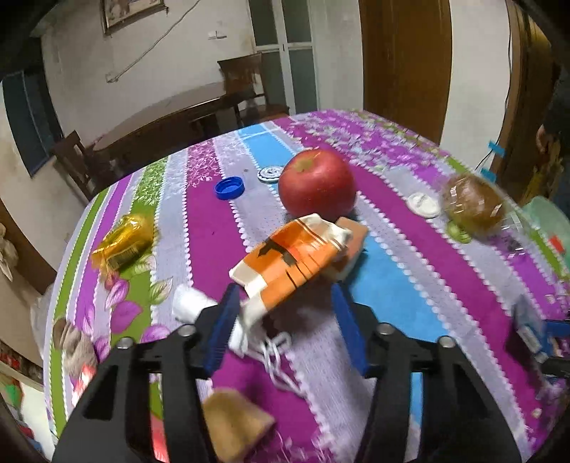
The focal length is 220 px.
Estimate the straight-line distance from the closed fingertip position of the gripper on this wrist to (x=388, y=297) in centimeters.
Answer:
9.1

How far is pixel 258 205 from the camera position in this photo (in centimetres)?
26.1

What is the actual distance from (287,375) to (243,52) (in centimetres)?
231.1

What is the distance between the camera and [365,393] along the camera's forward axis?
114mm

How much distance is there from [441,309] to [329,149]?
0.967ft

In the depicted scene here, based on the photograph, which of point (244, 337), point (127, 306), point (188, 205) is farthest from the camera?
point (188, 205)

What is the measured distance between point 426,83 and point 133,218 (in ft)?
6.551

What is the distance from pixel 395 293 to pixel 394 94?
84.66 inches

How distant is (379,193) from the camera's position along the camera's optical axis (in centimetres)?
25.2

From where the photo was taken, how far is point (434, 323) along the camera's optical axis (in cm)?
13.7

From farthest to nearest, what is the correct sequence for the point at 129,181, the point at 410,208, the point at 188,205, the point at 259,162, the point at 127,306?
the point at 129,181 > the point at 259,162 > the point at 188,205 > the point at 410,208 > the point at 127,306

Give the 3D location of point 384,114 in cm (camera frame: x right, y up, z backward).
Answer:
(99.8, 124.1, -183.4)

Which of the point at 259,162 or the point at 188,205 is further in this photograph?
the point at 259,162

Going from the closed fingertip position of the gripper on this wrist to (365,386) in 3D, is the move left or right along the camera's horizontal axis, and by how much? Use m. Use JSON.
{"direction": "right", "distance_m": 0.054}

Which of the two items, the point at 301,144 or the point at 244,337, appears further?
the point at 301,144

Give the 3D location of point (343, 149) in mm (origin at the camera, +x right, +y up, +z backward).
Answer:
(96, 145, -341)

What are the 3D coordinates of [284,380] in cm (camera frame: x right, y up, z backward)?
(-0.1, -10.1, -12.9)

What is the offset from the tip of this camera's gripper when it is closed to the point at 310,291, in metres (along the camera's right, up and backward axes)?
(0.019, -0.011, -0.045)

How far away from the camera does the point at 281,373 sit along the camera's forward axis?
0.436ft

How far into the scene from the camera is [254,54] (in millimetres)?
1495

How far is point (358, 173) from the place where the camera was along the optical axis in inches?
11.25

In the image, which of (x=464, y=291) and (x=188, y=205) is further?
(x=188, y=205)

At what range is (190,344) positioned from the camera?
6.9cm

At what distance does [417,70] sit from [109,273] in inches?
83.48

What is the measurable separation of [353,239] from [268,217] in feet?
0.352

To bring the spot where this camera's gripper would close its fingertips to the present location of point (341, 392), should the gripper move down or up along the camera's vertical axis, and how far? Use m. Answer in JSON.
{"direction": "down", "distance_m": 0.072}

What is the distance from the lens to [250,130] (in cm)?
46.1
